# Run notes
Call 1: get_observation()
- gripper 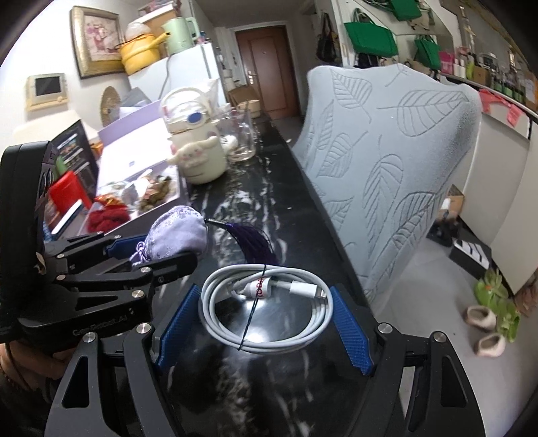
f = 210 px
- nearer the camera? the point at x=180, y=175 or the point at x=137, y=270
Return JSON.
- {"answer": "point at x=137, y=270"}
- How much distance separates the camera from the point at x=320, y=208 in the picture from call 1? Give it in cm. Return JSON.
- {"answer_cm": 28.1}
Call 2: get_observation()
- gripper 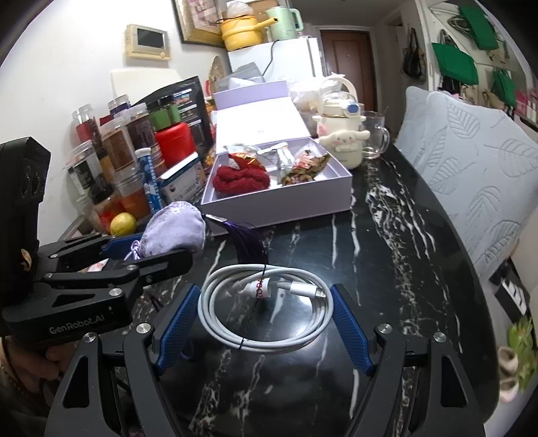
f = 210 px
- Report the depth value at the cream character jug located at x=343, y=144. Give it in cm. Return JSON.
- {"answer_cm": 34.4}
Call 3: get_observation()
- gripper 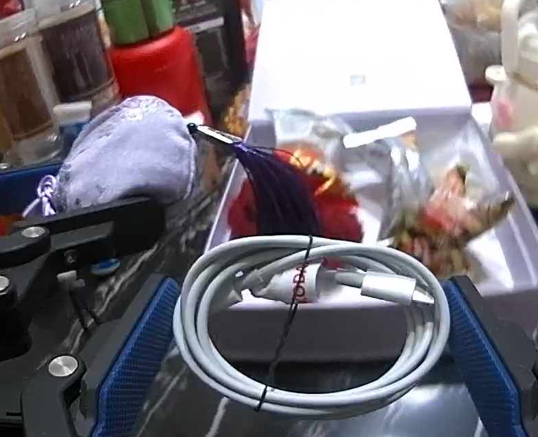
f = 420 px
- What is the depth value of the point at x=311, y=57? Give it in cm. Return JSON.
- {"answer_cm": 42.9}
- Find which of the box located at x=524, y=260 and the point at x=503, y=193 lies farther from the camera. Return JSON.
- {"answer": "point at x=503, y=193"}
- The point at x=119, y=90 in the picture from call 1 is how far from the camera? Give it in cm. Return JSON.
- {"answer_cm": 77.4}
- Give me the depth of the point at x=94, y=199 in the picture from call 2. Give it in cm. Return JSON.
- {"answer_cm": 31.7}
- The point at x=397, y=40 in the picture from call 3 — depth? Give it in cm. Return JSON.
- {"answer_cm": 41.7}
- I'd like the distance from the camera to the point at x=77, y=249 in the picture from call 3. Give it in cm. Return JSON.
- {"answer_cm": 11.6}
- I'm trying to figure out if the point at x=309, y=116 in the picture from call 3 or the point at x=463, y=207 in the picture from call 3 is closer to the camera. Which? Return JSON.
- {"answer": "point at x=463, y=207 in the picture from call 3"}
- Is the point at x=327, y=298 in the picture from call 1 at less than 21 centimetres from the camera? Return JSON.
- {"answer": true}
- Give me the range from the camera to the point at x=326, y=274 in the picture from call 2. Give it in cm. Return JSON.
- {"answer_cm": 22.5}
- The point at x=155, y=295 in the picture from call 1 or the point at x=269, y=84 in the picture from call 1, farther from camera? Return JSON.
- {"answer": "point at x=269, y=84 in the picture from call 1"}
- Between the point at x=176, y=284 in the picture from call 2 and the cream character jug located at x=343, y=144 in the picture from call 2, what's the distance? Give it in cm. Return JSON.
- {"answer_cm": 36.2}
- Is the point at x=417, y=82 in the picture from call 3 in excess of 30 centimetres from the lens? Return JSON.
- {"answer": true}
